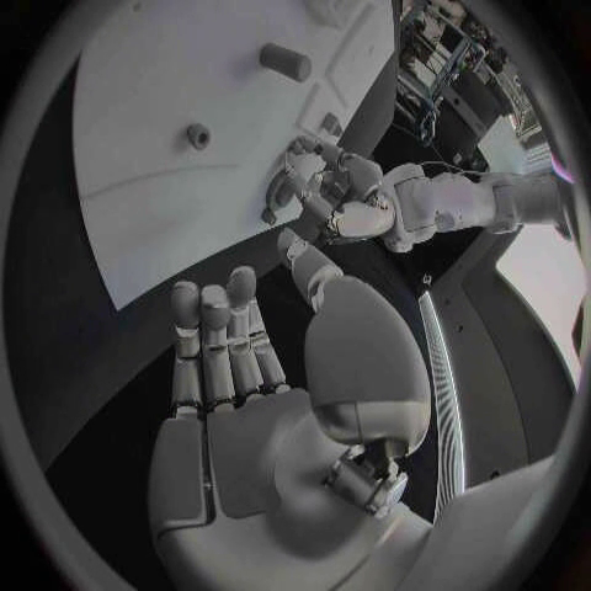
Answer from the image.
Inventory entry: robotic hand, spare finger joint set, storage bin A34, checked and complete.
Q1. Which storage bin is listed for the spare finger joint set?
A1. The spare finger joint set is listed in storage bin A34.

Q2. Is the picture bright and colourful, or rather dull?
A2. Rather dull, dim and mostly grey.

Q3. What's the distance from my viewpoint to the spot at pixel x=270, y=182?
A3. ~21.2 cm

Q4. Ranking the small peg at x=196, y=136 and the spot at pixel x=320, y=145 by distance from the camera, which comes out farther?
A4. The spot at pixel x=320, y=145

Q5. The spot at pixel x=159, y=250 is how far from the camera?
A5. ~12.8 cm

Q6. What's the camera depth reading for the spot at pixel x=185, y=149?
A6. ~8.6 cm

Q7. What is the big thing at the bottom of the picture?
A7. It is a grey robotic hand with jointed fingers and a thumb.

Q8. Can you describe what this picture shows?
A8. A fisheye view shows a grey robotic hand in the foreground, with another robotic hand reaching over a pale tabletop that has a few small objects on it.

